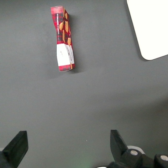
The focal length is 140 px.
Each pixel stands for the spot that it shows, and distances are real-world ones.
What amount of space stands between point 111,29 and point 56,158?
62.1 cm

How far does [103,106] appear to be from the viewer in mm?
611

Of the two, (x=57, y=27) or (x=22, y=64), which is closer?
(x=57, y=27)

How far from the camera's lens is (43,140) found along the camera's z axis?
652mm

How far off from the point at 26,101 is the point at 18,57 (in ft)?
0.641

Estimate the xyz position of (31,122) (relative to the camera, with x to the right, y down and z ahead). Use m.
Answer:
(-0.241, 0.176, 0.639)

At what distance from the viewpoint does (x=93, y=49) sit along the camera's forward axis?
1.875 ft

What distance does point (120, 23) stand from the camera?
1.808ft

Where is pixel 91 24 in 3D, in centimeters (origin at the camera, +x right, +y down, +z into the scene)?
(2.9, -23.2, 55.5)

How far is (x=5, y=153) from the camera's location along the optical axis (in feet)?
0.354

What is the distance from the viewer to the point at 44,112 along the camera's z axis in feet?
2.058

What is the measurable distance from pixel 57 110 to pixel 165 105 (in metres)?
0.458

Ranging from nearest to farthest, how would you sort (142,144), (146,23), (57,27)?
1. (57,27)
2. (146,23)
3. (142,144)

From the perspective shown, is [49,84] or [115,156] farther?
[49,84]

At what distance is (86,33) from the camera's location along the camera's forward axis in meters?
0.562

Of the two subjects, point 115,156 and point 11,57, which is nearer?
point 115,156

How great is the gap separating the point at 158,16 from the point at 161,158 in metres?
0.578

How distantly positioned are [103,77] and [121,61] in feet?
0.317

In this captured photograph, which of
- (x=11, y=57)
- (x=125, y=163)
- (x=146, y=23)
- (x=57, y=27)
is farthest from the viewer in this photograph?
(x=11, y=57)

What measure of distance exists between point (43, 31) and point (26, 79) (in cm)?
21.4

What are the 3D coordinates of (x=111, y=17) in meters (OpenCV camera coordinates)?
(0.103, -0.256, 0.548)

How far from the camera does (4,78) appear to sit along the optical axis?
0.606 metres

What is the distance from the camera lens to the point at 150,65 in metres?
0.574
